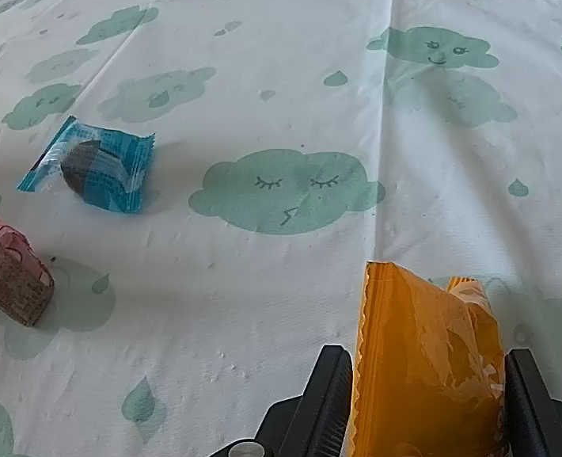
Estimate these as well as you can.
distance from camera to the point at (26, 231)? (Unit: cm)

About 20.0 cm from the camera.

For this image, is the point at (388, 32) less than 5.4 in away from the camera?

no

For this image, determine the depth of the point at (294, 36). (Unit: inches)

About 10.3 in.

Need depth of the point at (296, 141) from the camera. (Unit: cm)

19.8 cm from the camera.

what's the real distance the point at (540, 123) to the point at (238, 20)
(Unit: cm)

About 19.7 cm, straight-line.

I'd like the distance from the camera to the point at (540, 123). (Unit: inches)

Somewhere near 7.0 in.

